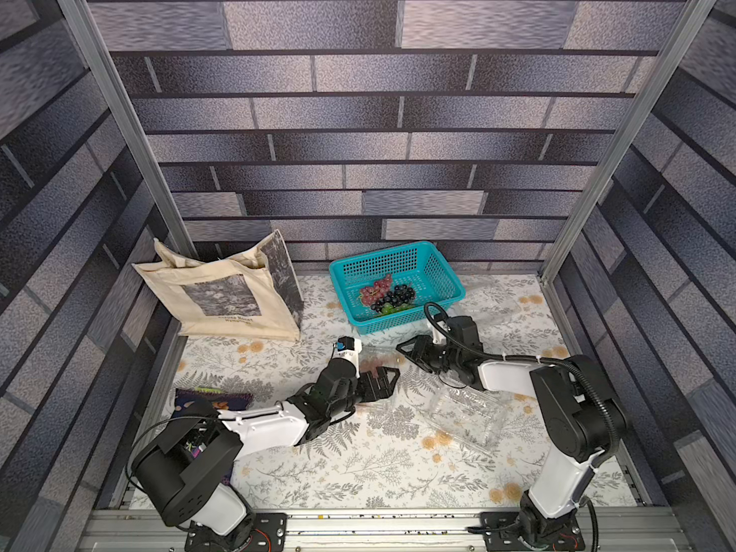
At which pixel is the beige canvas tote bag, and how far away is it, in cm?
(256, 293), 94.8 cm
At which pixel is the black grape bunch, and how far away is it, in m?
(400, 294), 1.128 m
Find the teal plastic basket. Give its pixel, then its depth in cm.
(378, 290), 114.7 cm
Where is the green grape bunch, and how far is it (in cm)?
(387, 309), 108.3 cm
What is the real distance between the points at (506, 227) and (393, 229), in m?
0.36
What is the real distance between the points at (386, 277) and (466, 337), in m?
0.46
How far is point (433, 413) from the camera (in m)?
0.92
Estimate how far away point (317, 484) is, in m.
0.82
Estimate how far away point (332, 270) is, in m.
1.11
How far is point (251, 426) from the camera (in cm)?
52.7
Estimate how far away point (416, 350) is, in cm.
88.1
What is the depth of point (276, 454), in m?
0.86
